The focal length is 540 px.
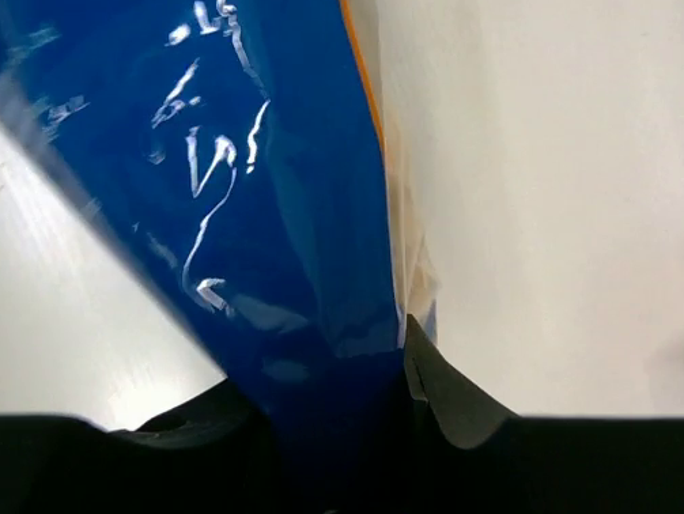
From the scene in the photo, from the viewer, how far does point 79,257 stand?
0.262 metres

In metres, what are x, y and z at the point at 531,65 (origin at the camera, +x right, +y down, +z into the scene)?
(0.099, -0.100, 0.271)

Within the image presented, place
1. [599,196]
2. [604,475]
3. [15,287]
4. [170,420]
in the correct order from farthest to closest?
[599,196] → [15,287] → [170,420] → [604,475]

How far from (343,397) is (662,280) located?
271 mm

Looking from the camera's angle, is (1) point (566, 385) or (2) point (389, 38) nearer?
(2) point (389, 38)

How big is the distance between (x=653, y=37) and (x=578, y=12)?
0.151ft

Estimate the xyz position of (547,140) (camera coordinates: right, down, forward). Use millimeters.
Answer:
(110, -62, 278)

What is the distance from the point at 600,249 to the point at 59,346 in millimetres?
286

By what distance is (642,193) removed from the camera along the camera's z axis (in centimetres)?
28.7

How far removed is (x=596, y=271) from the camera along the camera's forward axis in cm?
29.0

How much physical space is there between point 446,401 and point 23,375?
252 millimetres

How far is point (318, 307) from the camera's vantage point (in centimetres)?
9.6

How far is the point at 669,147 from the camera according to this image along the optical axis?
11.22 inches

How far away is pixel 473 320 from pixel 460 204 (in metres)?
0.063

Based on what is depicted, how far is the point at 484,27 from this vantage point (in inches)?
10.50

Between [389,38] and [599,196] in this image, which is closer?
[389,38]

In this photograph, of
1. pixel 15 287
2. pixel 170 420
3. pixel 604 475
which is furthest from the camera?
pixel 15 287

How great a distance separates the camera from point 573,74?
10.79 inches

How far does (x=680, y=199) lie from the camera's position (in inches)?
11.41

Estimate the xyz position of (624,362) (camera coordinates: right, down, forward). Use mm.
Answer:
(165, 62, 299)

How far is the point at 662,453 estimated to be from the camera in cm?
3.1

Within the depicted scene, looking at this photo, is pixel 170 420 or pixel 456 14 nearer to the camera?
pixel 170 420

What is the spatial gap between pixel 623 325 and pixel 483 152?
13.1 cm
